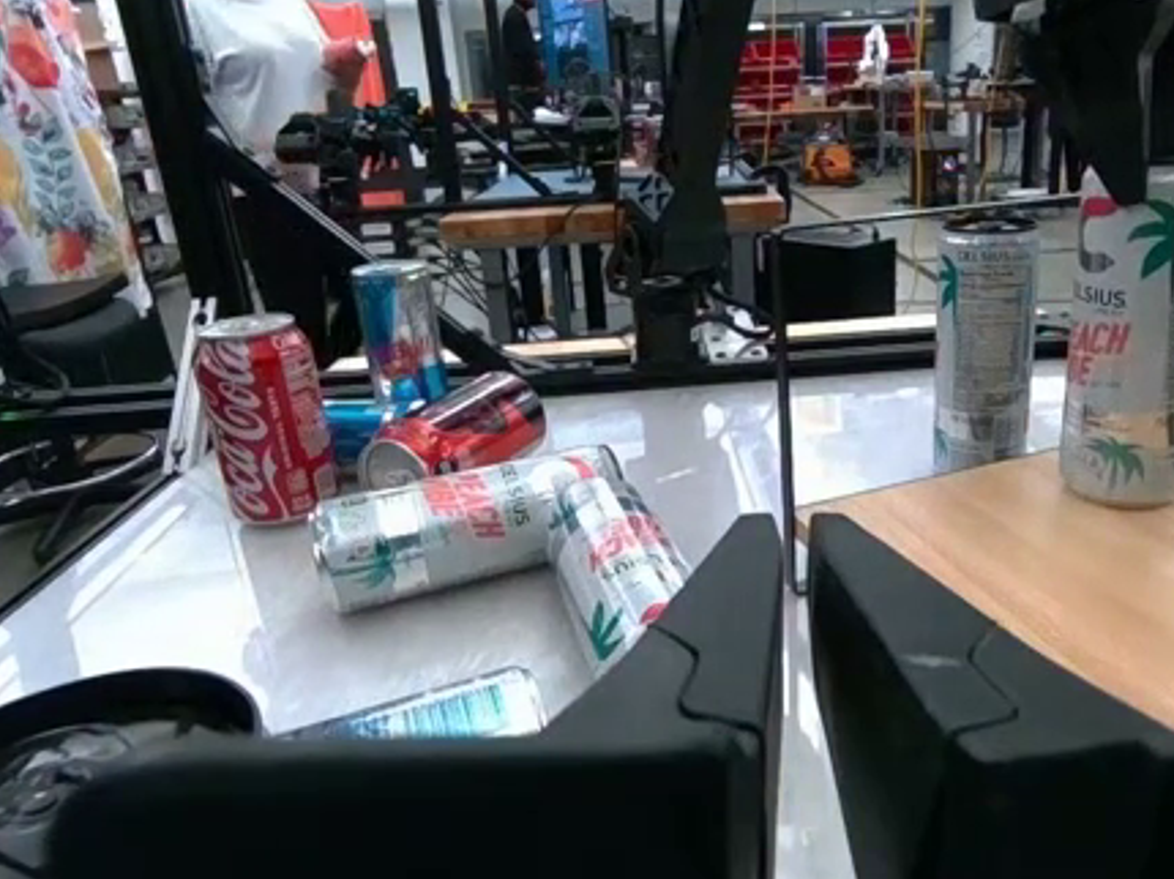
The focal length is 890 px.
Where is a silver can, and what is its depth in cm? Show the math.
Position in the image: (618, 560)
Edge pixels: (563, 591), (668, 539)
Size in pixels = sqrt((668 - 563)^2 + (591 - 539)^2) = 117 px
Physical size: about 5.1 cm
Distance from the camera = focal length * physical size / size in pixels = 890 * 5.1 / 117 = 38.8 cm
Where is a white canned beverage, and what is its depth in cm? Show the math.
Position in the image: (1145, 244)
Edge pixels: (1128, 507), (1157, 167)
Size in pixels = sqrt((1157 - 1128)^2 + (507 - 167)^2) = 341 px
Physical size: about 15.1 cm
Distance from the camera = focal length * physical size / size in pixels = 890 * 15.1 / 341 = 39.4 cm
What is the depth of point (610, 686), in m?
0.065
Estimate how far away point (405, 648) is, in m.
0.414
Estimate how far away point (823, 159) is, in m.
4.571
